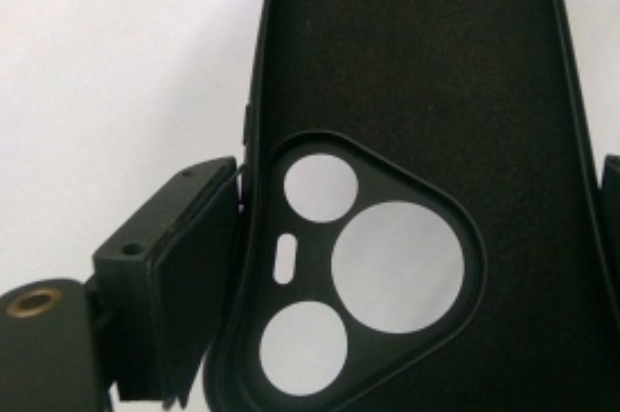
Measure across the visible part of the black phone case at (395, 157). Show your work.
Real span ≈ 6.7 cm
Opposite edges: (246, 157), (591, 157)
Span in pixels = 591 − 246 = 345 px
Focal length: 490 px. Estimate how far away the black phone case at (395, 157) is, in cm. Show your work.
Depth = focal length × real span / span in pixels = 490 × 6.7 / 345 = 9.5 cm
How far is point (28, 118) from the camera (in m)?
0.267
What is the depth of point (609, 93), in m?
0.232
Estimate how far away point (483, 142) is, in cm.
9.7
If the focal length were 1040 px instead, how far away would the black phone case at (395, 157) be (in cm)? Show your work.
Depth = focal length × real span / span in pixels = 1040 × 6.7 / 345 = 20.2 cm
